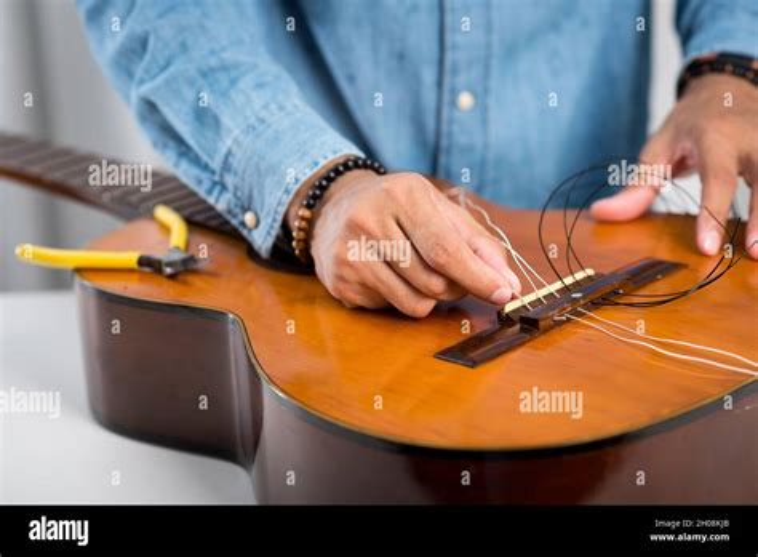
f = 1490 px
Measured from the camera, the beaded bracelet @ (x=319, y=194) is 99.2cm away.
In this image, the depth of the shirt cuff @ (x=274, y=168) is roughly 101.5cm.
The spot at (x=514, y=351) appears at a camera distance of 86.7cm.
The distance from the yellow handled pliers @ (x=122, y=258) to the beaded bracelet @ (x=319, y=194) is 15.3cm.
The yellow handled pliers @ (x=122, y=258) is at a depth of 104.0cm.
